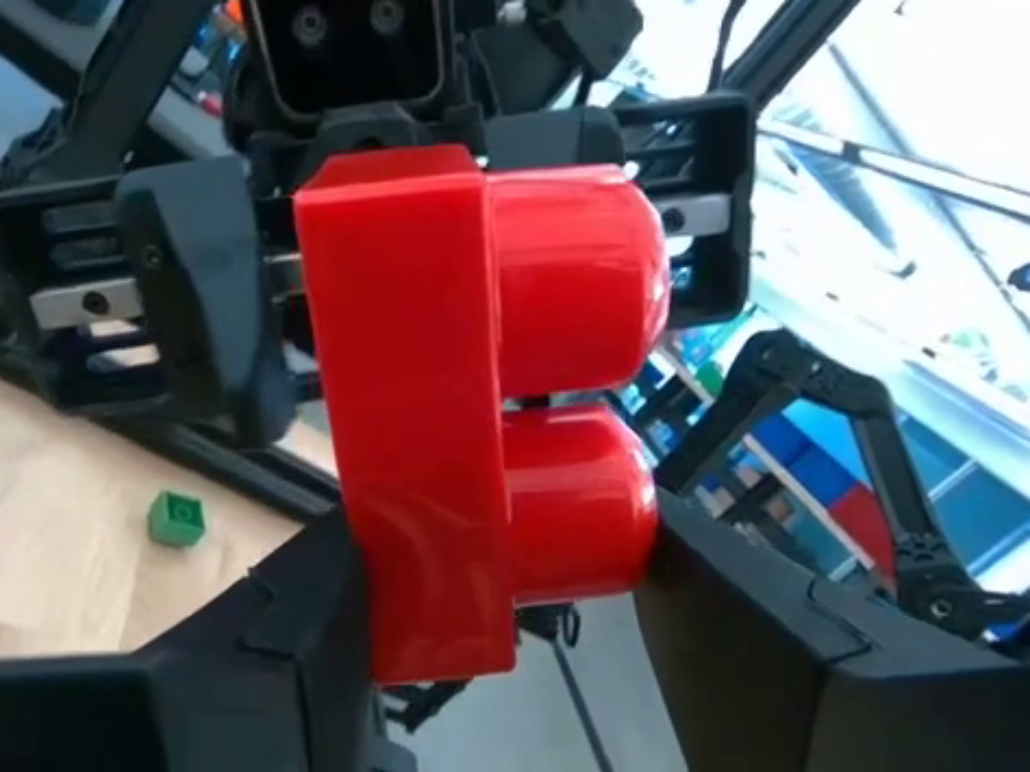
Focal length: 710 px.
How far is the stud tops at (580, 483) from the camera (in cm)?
9.0
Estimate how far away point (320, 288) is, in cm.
7.1
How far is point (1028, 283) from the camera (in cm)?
419.5
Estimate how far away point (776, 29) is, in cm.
50.9
